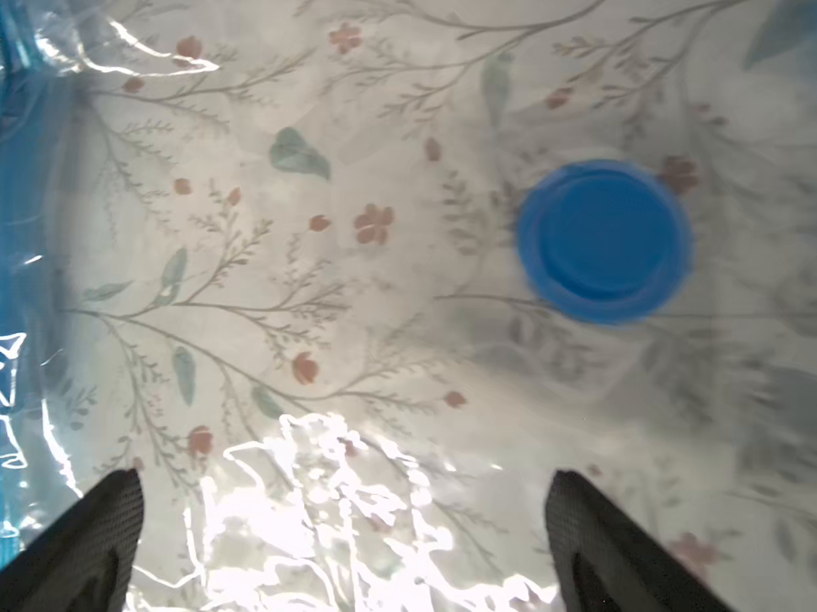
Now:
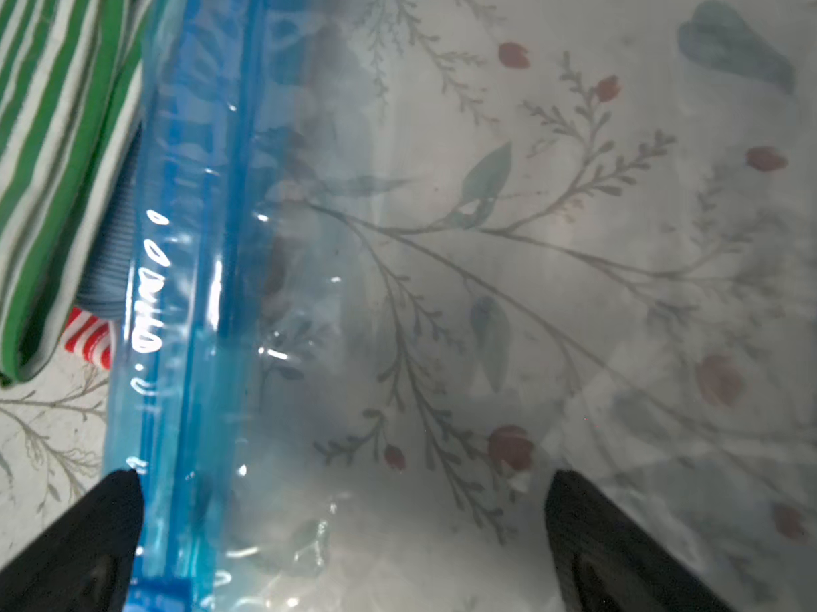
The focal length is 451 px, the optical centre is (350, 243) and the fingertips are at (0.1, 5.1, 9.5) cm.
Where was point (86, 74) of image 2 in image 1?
out of view
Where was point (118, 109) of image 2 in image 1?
out of view
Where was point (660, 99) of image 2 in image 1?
[263, 197]
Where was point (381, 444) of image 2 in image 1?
[130, 458]
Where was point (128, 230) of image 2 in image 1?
out of view
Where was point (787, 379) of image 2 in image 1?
[340, 358]
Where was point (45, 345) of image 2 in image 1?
out of view
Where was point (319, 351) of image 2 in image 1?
[91, 406]
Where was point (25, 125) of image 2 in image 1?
out of view
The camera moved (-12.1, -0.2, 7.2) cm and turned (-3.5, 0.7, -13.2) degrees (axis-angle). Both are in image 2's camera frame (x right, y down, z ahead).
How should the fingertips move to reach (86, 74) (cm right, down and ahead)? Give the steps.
Same point in image 1: out of view, so can't triangulate
Depth by eye ~ 10.4 cm
Right of the camera ~ -6.1 cm
Down from the camera ~ -3.6 cm
From the fingertips = (right, down, depth) - fingertips = (-6.1, -3.6, 10.4) - (0.1, 5.1, 9.5) = (-6.2, -8.7, 0.9) cm
Between the fingers? no
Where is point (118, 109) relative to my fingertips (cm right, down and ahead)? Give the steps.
Same point in image 1: out of view, so can't triangulate
Depth by eye ~ 10.5 cm
Right of the camera ~ -5.4 cm
Down from the camera ~ -2.9 cm
From the fingertips = (right, down, depth) - fingertips = (-5.4, -2.9, 10.5) - (0.1, 5.1, 9.5) = (-5.5, -8.0, 1.0) cm
Between the fingers? no
